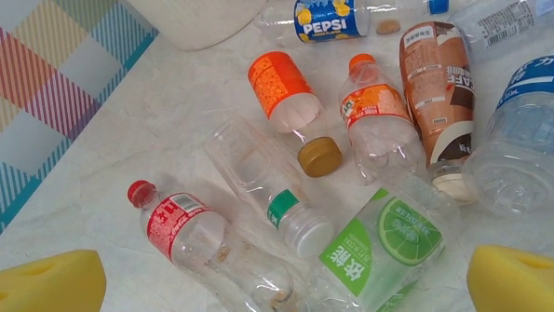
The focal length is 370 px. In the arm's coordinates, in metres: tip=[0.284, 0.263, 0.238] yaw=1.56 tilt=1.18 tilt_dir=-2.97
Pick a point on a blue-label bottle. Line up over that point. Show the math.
Blue-label bottle: at (534, 137)
Going straight down, the gripper lands: below the image
Gap right in the image ≈ 0.113 m
Gap up in the image ≈ 0.114 m
Image right, in the arm's axes = (cos(yaw), sin(yaw)) = (cos(1.56), sin(1.56)) = (0.011, 1.000)
Image up, in the arm's axes = (-sin(yaw), cos(yaw)) = (-1.000, 0.011)
Move = gap right × image right + gap up × image up = 0.113 × (0.011, 1.000) + 0.114 × (-1.000, 0.011) = (-0.113, 0.114) m
New position = tip + move = (0.284, 0.263) + (-0.113, 0.114) = (0.171, 0.377) m
Distance to move = √((-0.113)² + 0.114²) = 0.161 m
Lined up to begin with (within 0.02 m)? 0.161 ≥ 0.02, so no
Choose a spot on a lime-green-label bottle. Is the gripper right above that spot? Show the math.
Lime-green-label bottle: at (385, 258)
Going straight down, the gripper lands: below the image
Gap right in the image ≈ 0.000 m
Gap up in the image ≈ 0.056 m
Image right, in the arm's axes = (cos(yaw), sin(yaw)) = (cos(1.56), sin(1.56)) = (0.011, 1.000)
Image up, in the arm's axes = (-sin(yaw), cos(yaw)) = (-1.000, 0.011)
Move = gap right × image right + gap up × image up = 0.000 × (0.011, 1.000) + 0.056 × (-1.000, 0.011) = (-0.056, 0.001) m
New position = tip + move = (0.284, 0.263) + (-0.056, 0.001) = (0.228, 0.264) m
Distance to move = √((-0.056)² + 0.001²) = 0.056 m
Lined up (within 0.02 m)? 0.056 ≥ 0.02, so no
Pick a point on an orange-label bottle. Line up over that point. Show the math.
Orange-label bottle: at (283, 86)
Going straight down, the gripper lands: below the image
Gap right in the image ≈ -0.069 m
Gap up in the image ≈ 0.243 m
Image right, in the arm's axes = (cos(yaw), sin(yaw)) = (cos(1.56), sin(1.56)) = (0.011, 1.000)
Image up, in the arm's axes = (-sin(yaw), cos(yaw)) = (-1.000, 0.011)
Move = gap right × image right + gap up × image up = -0.069 × (0.011, 1.000) + 0.243 × (-1.000, 0.011) = (-0.244, -0.066) m
New position = tip + move = (0.284, 0.263) + (-0.244, -0.066) = (0.040, 0.197) m
Distance to move = √((-0.244)² + (-0.066)²) = 0.253 m
Lined up to begin with (within 0.02 m)? 0.253 ≥ 0.02, so no
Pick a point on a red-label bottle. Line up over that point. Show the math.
Red-label bottle: at (204, 244)
Going straight down, the gripper lands: below the image
Gap right in the image ≈ -0.158 m
Gap up in the image ≈ 0.095 m
Image right, in the arm's axes = (cos(yaw), sin(yaw)) = (cos(1.56), sin(1.56)) = (0.011, 1.000)
Image up, in the arm's axes = (-sin(yaw), cos(yaw)) = (-1.000, 0.011)
Move = gap right × image right + gap up × image up = -0.158 × (0.011, 1.000) + 0.095 × (-1.000, 0.011) = (-0.097, -0.157) m
New position = tip + move = (0.284, 0.263) + (-0.097, -0.157) = (0.187, 0.106) m
Distance to move = √((-0.097)² + (-0.157)²) = 0.185 m
Lined up to begin with (within 0.02 m)? 0.185 ≥ 0.02, so no
